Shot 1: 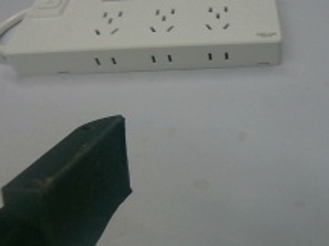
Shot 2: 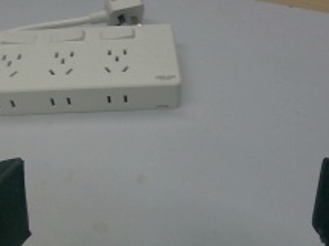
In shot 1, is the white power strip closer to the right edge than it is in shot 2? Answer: yes
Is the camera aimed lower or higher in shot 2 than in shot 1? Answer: higher
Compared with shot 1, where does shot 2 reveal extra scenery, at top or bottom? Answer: top
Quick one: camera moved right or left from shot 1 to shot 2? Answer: right
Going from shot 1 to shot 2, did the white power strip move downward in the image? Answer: yes
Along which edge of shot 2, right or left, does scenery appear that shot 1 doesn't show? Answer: right
